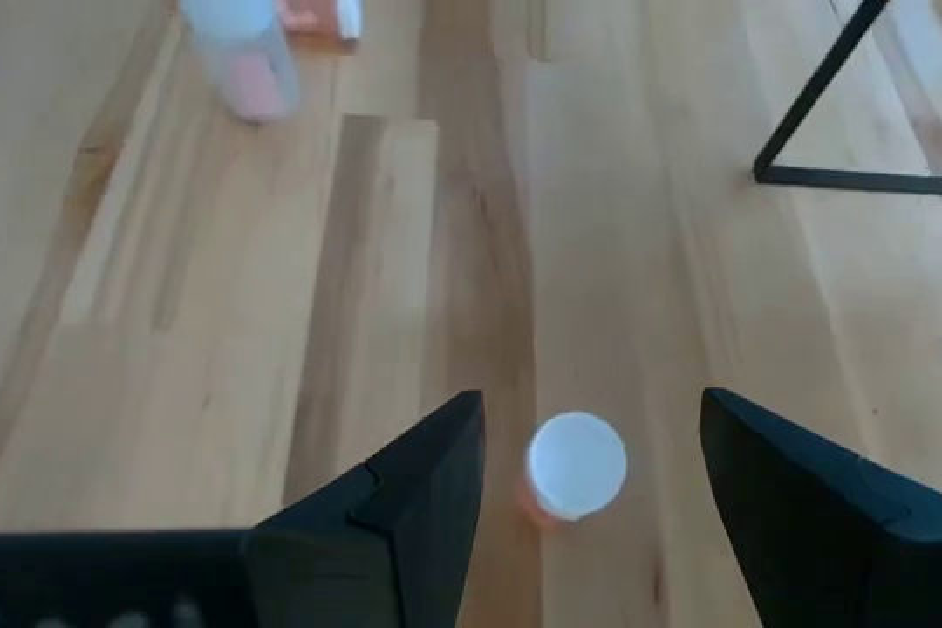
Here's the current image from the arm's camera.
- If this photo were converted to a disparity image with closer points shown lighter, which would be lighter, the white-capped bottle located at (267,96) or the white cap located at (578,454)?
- the white cap
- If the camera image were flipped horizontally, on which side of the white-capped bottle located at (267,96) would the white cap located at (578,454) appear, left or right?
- left
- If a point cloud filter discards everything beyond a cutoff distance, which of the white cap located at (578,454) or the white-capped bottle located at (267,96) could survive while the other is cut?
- the white cap
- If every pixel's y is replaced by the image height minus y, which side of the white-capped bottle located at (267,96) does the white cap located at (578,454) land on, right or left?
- right
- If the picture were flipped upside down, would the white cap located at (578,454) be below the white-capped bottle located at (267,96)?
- no
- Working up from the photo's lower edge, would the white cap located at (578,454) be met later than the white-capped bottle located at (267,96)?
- no
